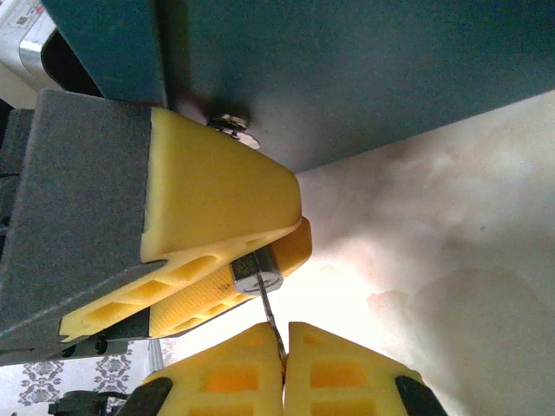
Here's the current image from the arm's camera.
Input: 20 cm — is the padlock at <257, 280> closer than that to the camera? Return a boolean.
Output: True
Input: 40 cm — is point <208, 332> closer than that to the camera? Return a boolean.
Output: True
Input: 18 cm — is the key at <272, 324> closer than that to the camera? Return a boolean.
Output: True
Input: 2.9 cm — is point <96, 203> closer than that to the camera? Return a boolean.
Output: False
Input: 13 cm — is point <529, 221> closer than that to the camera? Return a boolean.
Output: True
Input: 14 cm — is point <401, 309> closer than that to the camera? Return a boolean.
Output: True
